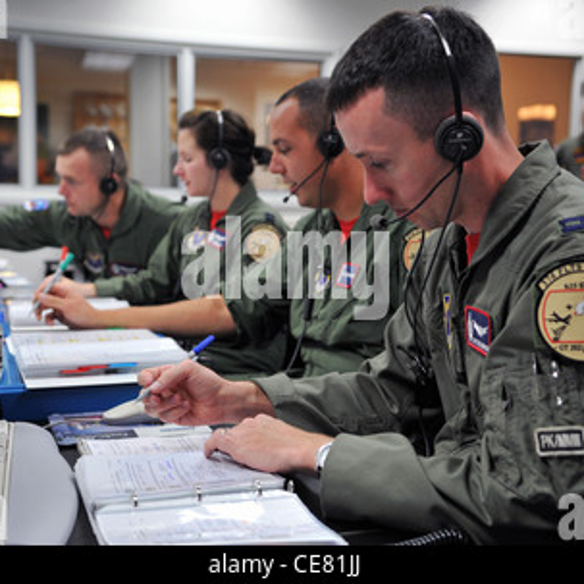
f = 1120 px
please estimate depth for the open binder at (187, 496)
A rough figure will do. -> 4 feet
